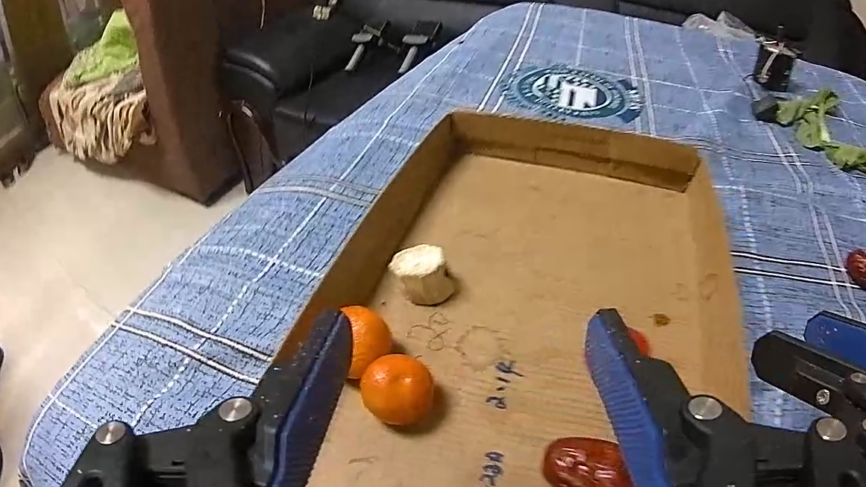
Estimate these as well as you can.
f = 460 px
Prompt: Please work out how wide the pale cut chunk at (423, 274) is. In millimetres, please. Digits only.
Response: 30

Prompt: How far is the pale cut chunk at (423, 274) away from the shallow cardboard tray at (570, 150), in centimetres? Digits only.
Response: 17.1

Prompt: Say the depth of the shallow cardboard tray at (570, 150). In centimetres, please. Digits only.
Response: 35.2

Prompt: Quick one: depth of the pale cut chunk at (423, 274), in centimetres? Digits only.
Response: 24.1

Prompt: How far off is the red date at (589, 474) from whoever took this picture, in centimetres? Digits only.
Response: 15.2

